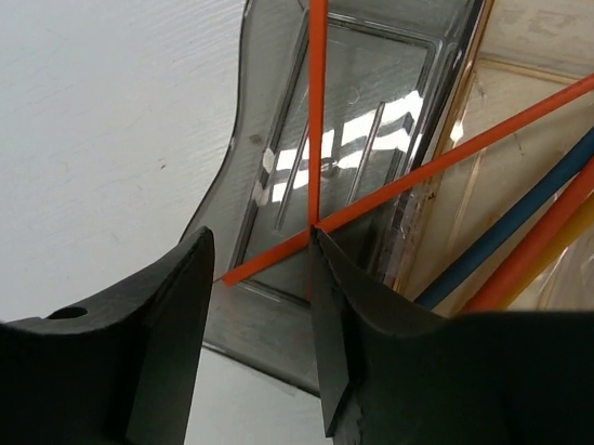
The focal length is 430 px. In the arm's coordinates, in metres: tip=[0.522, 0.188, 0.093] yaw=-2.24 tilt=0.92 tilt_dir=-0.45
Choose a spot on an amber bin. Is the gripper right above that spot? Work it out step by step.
Amber bin: at (538, 67)
Where the gripper would land: (306, 223)
Gap right in the picture ≈ 0.108 m
Gap up in the picture ≈ 0.074 m
Picture right, in the arm's axes = (cos(yaw), sin(yaw)) = (cos(-2.24), sin(-2.24)) = (-0.620, -0.784)
Picture up, in the arm's axes = (-sin(yaw), cos(yaw)) = (0.784, -0.620)
Move = gap right * picture right + gap up * picture up = 0.108 * (-0.620, -0.784) + 0.074 * (0.784, -0.620) = (-0.009, -0.131) m
Goal = tip + move = (0.522, 0.188) + (-0.009, -0.131) = (0.513, 0.057) m
Length of the move = sqrt((-0.009)^2 + (-0.131)^2) = 0.131 m
Lined up (within 0.02 m)? 0.131 >= 0.02, so no
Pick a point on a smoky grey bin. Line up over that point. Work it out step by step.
Smoky grey bin: at (365, 142)
Where the gripper would land: (306, 223)
Gap right in the picture ≈ 0.030 m
Gap up in the picture ≈ 0.041 m
Picture right, in the arm's axes = (cos(yaw), sin(yaw)) = (cos(-2.24), sin(-2.24)) = (-0.620, -0.784)
Picture up, in the arm's axes = (-sin(yaw), cos(yaw)) = (0.784, -0.620)
Move = gap right * picture right + gap up * picture up = 0.030 * (-0.620, -0.784) + 0.041 * (0.784, -0.620) = (0.014, -0.049) m
Goal = tip + move = (0.522, 0.188) + (0.014, -0.049) = (0.536, 0.139) m
Length of the move = sqrt(0.014^2 + (-0.049)^2) = 0.051 m
Lined up to begin with (within 0.02 m)? 0.051 >= 0.02, so no
